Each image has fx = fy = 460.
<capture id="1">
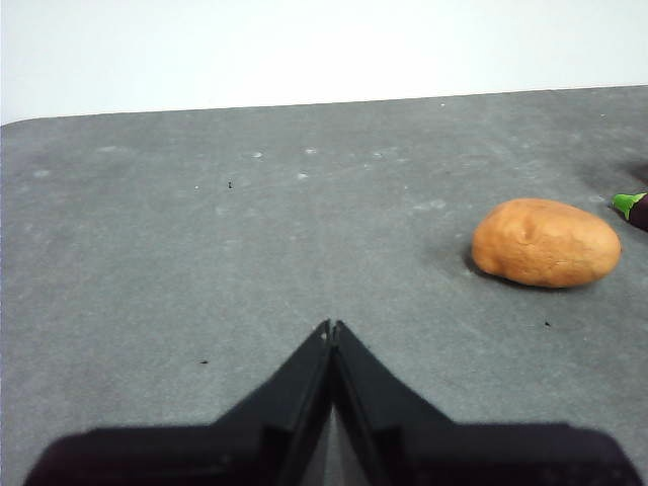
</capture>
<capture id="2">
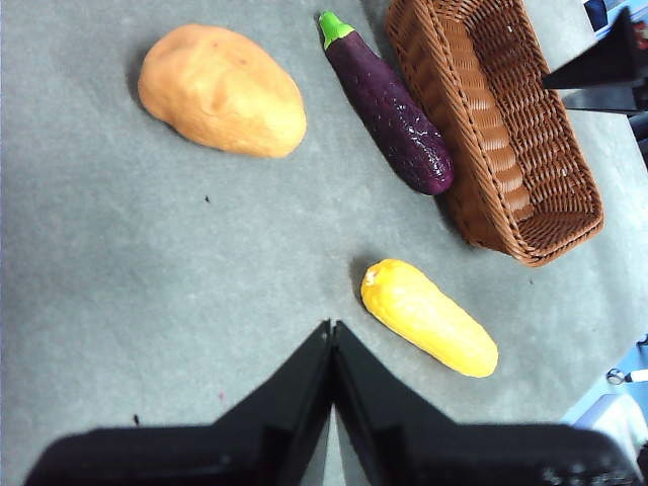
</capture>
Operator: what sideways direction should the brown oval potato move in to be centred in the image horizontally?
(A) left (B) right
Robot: B
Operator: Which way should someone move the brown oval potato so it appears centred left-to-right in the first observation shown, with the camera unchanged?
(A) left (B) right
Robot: A
